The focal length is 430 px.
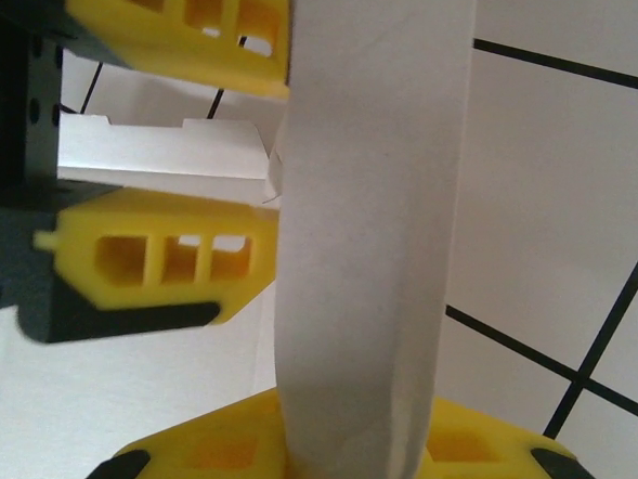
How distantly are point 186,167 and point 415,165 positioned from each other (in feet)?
0.61

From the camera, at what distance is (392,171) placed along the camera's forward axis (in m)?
0.06

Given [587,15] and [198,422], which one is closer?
[198,422]

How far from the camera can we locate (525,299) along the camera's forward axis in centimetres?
15.3

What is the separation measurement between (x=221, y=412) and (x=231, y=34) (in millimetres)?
75

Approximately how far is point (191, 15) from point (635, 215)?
148 mm

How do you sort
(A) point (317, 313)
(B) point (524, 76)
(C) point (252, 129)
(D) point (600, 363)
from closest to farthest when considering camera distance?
(A) point (317, 313) < (D) point (600, 363) < (B) point (524, 76) < (C) point (252, 129)

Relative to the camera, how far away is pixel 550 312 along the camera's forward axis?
0.15 metres

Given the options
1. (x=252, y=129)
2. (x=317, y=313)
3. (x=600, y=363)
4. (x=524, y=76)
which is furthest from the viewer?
(x=252, y=129)

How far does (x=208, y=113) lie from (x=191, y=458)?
19.4 centimetres

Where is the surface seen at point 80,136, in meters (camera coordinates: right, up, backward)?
(-0.132, 0.057, -0.238)

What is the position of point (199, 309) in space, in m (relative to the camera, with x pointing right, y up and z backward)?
(-0.027, -0.016, -0.098)

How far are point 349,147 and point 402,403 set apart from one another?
1.41 inches

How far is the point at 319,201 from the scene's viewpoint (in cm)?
6.1

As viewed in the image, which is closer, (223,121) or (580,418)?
(580,418)

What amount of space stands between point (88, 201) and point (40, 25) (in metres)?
0.04

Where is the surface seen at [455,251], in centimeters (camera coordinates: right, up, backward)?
(5.3, -0.5, -16.6)

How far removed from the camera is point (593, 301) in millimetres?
144

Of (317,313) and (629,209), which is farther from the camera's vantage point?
(629,209)

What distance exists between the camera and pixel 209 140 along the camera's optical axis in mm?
221

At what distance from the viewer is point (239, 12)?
3.66 inches

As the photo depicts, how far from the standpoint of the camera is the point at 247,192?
0.690ft

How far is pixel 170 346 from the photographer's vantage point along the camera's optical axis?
220 mm
